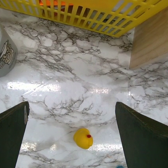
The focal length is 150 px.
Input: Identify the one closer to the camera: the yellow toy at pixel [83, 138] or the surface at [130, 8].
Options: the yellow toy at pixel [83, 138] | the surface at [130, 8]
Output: the surface at [130, 8]
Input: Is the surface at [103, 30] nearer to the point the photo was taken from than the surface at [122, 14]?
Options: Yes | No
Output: No
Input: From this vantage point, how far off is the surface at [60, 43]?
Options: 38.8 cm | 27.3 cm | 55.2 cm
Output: 38.8 cm
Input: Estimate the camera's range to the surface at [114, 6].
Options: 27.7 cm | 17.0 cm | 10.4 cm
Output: 27.7 cm
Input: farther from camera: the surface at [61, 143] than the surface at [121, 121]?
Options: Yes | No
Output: Yes
